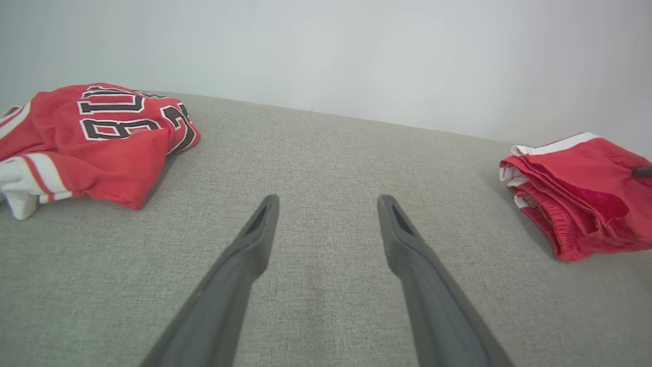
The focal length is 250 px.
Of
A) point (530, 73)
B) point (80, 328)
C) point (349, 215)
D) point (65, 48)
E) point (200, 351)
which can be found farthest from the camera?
point (530, 73)

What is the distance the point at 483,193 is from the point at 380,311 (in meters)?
0.21

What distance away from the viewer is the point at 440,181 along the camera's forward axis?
0.984 ft

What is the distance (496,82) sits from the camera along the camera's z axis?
1.994ft

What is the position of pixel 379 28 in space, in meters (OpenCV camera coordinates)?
(0.116, -0.309, 0.516)

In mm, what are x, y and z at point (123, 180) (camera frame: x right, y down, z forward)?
(-147, 3, 179)

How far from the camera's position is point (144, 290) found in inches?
6.00

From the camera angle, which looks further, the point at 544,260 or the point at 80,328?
the point at 544,260

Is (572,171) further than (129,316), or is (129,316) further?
(572,171)

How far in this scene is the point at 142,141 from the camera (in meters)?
0.20

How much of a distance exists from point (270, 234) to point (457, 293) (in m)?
0.06

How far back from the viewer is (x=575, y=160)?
0.27 meters

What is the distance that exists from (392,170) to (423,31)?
403mm

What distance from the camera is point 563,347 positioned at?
0.18 metres

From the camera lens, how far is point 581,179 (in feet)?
0.81

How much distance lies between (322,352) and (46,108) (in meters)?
0.30

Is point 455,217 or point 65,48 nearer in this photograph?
point 455,217

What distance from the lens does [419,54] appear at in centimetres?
55.2

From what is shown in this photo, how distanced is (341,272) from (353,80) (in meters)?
0.49

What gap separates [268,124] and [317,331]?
0.846 ft

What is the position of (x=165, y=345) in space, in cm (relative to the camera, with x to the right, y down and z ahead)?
(-3.4, 3.6, 5.1)

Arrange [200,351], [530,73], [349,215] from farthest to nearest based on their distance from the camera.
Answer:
[530,73] → [349,215] → [200,351]

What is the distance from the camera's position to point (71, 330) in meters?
0.13
